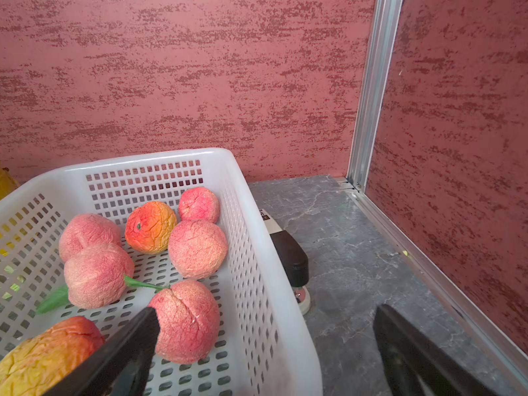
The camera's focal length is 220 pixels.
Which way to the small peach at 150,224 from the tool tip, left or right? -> Left.
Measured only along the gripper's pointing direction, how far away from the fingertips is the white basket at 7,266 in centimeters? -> 10.1 cm.
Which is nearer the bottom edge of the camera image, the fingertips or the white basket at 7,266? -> The fingertips.
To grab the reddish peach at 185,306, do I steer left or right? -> Left.
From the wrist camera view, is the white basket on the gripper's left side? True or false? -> True.
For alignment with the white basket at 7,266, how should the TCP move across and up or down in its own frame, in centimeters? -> 25.2 cm to the left; 6.9 cm down.
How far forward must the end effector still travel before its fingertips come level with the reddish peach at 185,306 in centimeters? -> 6.6 cm.
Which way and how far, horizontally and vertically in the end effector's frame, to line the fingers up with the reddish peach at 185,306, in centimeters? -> 6.6 cm to the left; 7.6 cm down.
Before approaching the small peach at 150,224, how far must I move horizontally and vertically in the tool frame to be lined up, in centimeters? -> 14.2 cm to the left; 6.9 cm down.
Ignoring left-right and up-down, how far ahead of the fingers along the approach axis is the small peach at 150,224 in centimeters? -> 17.0 cm.
